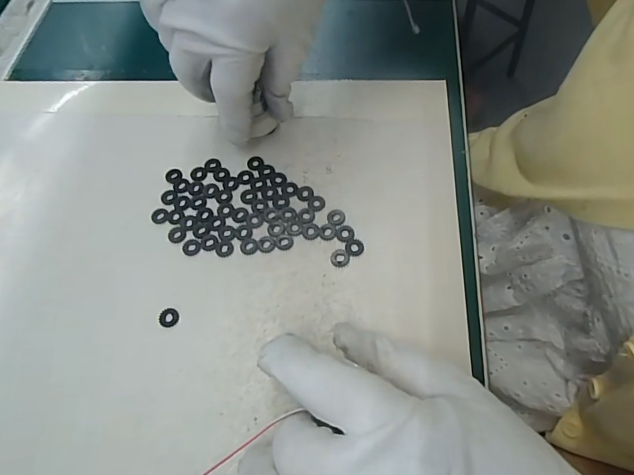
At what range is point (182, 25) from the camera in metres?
0.208

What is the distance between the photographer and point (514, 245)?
11.25 inches

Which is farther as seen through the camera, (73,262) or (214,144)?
(214,144)

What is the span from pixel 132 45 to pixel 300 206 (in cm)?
21.0

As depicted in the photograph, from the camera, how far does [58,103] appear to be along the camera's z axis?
0.308m

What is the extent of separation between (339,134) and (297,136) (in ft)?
0.093

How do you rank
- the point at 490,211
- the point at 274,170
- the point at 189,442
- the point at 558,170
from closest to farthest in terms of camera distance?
1. the point at 189,442
2. the point at 558,170
3. the point at 274,170
4. the point at 490,211

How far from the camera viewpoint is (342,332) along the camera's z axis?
19.5 cm

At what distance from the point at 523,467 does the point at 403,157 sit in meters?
0.177

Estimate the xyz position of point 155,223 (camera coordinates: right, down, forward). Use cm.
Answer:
(-10.0, -0.9, 25.5)

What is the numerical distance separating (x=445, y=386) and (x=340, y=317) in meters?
0.065

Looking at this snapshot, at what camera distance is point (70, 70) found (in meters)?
0.325

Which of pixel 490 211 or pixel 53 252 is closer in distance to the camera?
pixel 53 252

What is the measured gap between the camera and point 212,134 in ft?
0.928

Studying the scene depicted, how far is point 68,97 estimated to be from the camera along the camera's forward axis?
311mm

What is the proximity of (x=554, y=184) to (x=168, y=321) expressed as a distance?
23.0 centimetres

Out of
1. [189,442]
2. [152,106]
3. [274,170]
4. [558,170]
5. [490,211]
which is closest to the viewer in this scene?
[189,442]

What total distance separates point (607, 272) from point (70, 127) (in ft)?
1.163

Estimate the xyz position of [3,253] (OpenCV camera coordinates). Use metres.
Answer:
(-0.193, 0.010, 0.253)

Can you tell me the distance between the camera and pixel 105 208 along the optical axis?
26.3 centimetres

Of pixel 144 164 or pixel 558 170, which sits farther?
pixel 144 164

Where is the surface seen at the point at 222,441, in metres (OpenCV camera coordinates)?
(-0.046, 0.098, 0.198)

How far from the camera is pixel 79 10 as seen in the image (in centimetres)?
35.8
